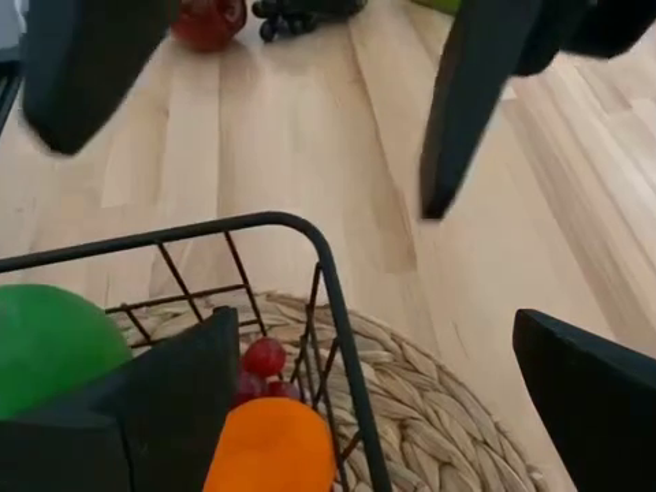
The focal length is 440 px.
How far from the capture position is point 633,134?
368 millimetres

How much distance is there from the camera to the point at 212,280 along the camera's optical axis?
1.013 feet

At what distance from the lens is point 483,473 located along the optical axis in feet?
0.727

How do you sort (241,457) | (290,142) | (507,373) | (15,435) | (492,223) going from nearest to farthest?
(15,435) < (241,457) < (507,373) < (492,223) < (290,142)

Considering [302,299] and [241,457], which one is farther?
[302,299]

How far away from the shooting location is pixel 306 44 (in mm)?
462

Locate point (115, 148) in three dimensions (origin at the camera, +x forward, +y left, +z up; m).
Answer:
(0.388, 0.183, 0.084)

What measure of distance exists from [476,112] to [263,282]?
0.809ft

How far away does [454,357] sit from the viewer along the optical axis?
0.885 feet

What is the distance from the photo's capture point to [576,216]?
12.72 inches

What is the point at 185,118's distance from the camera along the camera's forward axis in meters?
0.406

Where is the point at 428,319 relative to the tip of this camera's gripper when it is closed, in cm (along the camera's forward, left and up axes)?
(17.6, -5.1, -2.8)

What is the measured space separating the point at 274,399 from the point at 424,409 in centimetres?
11.7

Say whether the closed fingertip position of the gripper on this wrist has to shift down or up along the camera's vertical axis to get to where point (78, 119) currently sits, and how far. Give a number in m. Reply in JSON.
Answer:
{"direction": "up", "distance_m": 0.042}

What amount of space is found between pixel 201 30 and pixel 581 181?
0.365 m

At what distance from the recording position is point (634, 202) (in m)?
0.328

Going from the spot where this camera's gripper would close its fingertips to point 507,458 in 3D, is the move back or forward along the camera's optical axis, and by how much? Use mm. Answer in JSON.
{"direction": "forward", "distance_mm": 118}

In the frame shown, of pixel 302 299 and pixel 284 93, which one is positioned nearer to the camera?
pixel 302 299

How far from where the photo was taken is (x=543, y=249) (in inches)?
12.16

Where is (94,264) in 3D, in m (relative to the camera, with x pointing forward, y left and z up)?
(0.322, 0.167, -0.013)

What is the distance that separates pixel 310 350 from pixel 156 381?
0.201 meters

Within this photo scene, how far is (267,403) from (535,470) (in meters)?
0.162

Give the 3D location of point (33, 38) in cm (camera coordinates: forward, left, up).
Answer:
(7.3, 4.7, 3.3)

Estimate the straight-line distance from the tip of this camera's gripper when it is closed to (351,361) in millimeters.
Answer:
26

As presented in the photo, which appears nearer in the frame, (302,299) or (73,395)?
(73,395)

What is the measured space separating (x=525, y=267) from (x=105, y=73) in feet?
0.935

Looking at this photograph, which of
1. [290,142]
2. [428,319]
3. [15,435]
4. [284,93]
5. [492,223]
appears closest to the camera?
[15,435]
